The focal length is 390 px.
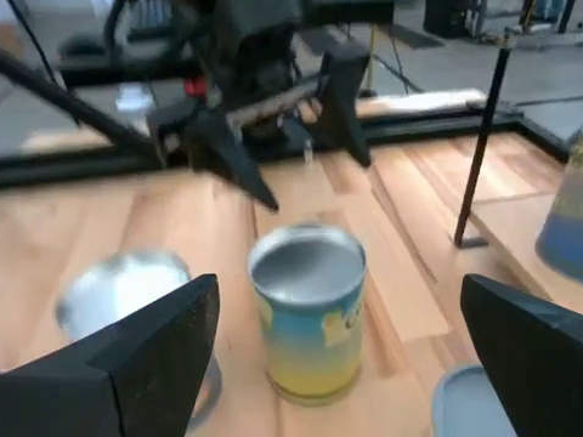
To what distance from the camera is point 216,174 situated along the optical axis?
0.304 m

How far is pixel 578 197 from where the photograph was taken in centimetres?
24.7

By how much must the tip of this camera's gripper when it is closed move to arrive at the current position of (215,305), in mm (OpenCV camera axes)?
(-35, 3, -6)

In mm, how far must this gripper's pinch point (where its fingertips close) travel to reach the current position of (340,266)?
109

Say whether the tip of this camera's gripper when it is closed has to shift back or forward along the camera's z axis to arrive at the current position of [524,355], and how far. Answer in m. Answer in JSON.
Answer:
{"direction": "back", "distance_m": 0.030}

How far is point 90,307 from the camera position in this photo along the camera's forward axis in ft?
0.667

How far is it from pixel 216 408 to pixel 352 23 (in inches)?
30.79

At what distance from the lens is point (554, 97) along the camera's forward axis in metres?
2.750

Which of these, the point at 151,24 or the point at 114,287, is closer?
the point at 114,287

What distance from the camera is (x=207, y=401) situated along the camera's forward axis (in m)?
0.257

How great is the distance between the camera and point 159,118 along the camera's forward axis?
0.862ft

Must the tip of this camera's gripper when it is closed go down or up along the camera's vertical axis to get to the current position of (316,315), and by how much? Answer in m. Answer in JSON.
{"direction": "down", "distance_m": 0.030}

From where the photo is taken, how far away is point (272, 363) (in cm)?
24.4

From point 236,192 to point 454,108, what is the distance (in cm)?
36.3

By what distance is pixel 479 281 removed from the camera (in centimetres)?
9.7

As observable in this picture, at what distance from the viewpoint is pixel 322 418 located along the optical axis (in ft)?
0.802

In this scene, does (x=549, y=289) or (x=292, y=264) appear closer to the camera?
(x=292, y=264)

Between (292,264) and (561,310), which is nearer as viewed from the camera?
(561,310)

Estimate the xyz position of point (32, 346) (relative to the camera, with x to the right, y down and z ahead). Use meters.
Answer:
(-0.194, 0.096, 0.301)

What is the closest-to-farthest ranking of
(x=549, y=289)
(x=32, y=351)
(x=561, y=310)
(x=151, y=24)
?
(x=561, y=310) → (x=549, y=289) → (x=32, y=351) → (x=151, y=24)

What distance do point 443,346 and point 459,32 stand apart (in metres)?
4.530

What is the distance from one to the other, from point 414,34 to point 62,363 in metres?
4.893

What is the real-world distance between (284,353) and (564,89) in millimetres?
3514

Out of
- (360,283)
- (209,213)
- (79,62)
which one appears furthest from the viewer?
(79,62)

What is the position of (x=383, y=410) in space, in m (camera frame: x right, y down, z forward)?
(0.058, 0.122, 0.246)

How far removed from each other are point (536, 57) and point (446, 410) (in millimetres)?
4269

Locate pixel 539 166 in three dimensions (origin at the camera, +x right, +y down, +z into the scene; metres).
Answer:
(0.312, -0.065, 0.478)
